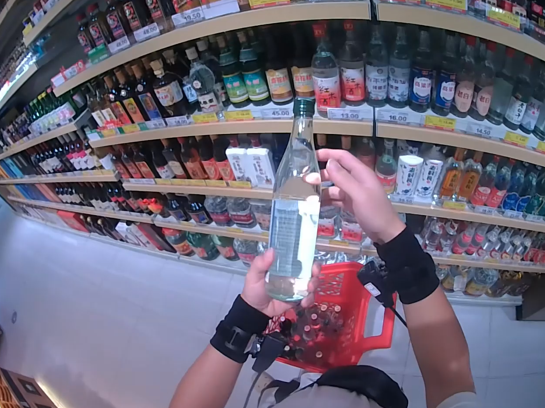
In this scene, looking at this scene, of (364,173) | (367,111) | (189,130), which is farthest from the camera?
(189,130)

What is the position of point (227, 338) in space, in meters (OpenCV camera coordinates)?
(-0.068, 0.203, 0.372)

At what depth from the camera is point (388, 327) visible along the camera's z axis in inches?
25.36

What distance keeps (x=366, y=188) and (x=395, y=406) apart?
0.477 m

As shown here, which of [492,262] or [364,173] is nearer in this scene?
[364,173]

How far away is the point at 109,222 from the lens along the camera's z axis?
205.8 cm

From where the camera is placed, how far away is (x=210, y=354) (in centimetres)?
36.0

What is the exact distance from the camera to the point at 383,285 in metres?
0.351

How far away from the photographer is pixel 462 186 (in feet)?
2.533

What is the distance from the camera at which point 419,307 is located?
1.005 feet

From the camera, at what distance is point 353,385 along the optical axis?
46.9 cm

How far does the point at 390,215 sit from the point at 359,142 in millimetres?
640

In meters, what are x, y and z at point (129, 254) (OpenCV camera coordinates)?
(-1.370, 0.465, 2.305)

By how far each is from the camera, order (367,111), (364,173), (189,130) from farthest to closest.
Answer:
1. (189,130)
2. (367,111)
3. (364,173)

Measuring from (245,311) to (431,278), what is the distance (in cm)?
27.4

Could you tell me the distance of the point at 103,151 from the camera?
1.219m

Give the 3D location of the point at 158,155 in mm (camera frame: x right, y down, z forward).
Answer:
(-527, -232, 1170)

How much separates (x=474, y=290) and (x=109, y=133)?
2.046m

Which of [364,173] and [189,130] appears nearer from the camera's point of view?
[364,173]

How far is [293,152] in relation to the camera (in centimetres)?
34.7

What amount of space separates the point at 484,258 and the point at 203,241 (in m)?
1.659

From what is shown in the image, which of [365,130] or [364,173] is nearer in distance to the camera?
[364,173]

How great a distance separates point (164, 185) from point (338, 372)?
1.122 meters
